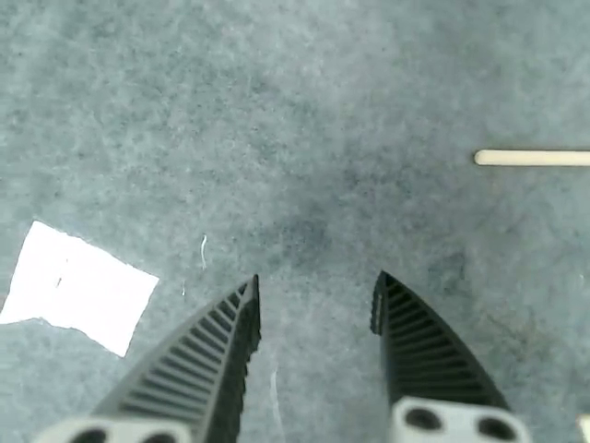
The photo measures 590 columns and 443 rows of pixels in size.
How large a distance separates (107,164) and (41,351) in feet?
0.26

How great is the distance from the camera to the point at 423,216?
0.17 m

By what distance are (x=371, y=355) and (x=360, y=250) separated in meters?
0.05

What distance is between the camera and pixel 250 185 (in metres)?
0.16

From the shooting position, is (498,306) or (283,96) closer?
(283,96)

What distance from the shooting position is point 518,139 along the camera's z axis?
168 mm

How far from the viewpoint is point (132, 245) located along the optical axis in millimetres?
161

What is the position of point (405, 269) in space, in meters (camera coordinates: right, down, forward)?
(0.046, 0.019, 0.173)

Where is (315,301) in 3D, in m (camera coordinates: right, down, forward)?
(0.009, 0.033, 0.171)

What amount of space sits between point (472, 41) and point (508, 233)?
0.257 feet

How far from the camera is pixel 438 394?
0.08 m

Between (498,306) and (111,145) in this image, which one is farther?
(498,306)

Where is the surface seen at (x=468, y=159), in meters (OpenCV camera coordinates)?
(0.070, -0.025, 0.168)

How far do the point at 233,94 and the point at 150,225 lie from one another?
5.9 centimetres

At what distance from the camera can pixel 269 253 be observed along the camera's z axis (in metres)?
0.17

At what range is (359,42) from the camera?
0.16 m

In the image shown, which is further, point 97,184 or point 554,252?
point 554,252

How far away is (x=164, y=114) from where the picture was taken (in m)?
0.15

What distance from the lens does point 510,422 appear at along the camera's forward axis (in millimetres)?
72

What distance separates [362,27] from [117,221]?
0.12 meters

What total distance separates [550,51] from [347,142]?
8.8 centimetres
